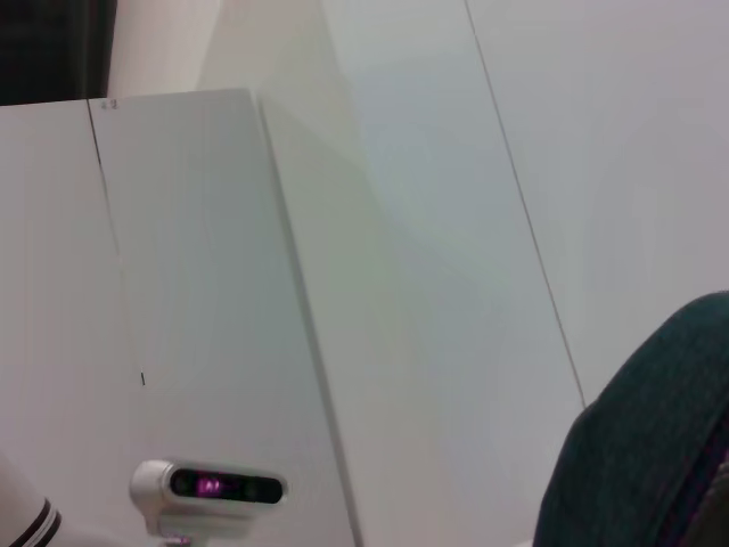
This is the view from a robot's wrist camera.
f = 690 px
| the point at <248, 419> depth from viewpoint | 143.7 centimetres |
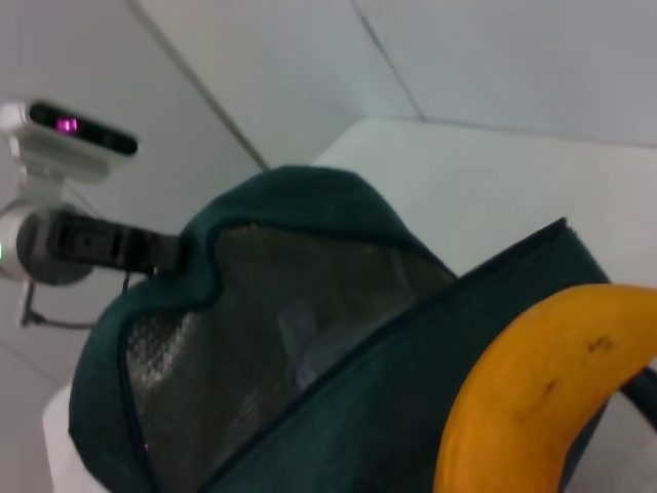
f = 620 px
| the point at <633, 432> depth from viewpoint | 36.0 centimetres |
